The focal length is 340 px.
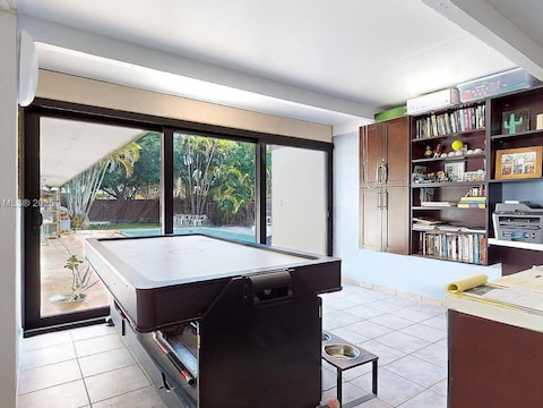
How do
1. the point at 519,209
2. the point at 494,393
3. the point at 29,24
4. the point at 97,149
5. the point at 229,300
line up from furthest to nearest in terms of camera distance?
the point at 97,149 → the point at 519,209 → the point at 29,24 → the point at 229,300 → the point at 494,393

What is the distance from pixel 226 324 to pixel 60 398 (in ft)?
4.67

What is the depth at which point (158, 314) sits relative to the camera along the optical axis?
1.30 meters

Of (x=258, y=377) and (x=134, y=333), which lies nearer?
(x=258, y=377)

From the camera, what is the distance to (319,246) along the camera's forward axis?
5.61m

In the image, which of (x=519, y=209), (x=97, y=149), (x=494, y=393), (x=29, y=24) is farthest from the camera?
(x=97, y=149)

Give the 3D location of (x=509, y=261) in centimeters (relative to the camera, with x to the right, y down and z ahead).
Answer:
(228, 55, 328)

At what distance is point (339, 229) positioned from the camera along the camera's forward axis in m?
5.14

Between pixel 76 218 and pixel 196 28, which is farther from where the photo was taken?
pixel 76 218

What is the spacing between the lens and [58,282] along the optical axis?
3.53 metres

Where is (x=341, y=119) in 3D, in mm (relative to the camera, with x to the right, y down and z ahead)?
(955, -1156, 4711)

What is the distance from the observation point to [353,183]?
4906mm

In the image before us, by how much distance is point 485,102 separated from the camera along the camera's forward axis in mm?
3332

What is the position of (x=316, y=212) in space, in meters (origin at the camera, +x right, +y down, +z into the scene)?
(0.74, 0.14, 5.65)

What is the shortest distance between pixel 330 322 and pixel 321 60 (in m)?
2.46

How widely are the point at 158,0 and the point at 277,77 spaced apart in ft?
4.99

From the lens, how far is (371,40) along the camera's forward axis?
267cm

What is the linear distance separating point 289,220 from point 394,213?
260 cm

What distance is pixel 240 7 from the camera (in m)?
2.22

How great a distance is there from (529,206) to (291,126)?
111 inches

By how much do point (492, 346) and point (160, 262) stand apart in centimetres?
165

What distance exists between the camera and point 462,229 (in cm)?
365

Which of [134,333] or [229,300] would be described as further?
[134,333]
